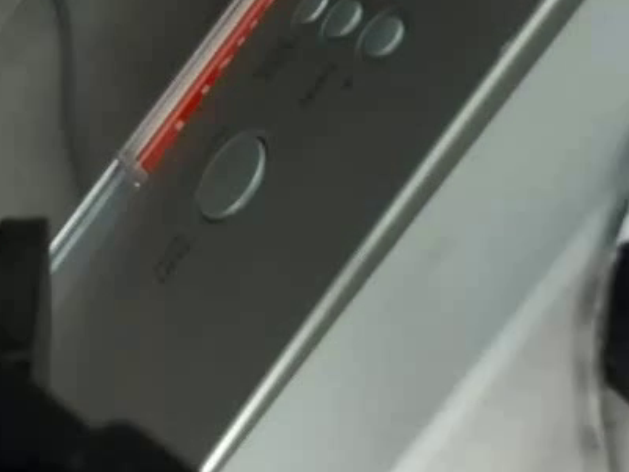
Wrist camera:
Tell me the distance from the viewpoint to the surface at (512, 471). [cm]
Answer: Approx. 17.7 cm.
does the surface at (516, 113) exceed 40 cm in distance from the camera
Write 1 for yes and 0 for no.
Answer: 0
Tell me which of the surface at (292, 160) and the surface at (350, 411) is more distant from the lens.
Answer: The surface at (292, 160).
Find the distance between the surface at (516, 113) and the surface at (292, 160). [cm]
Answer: Approx. 5.6 cm.
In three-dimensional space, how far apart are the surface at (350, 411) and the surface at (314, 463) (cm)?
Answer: Approx. 1.0 cm.
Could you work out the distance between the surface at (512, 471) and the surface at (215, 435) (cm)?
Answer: Approx. 5.5 cm.
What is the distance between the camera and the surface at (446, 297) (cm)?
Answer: Approx. 18.4 cm.
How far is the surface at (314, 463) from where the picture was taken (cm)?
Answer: Approx. 18.4 cm.
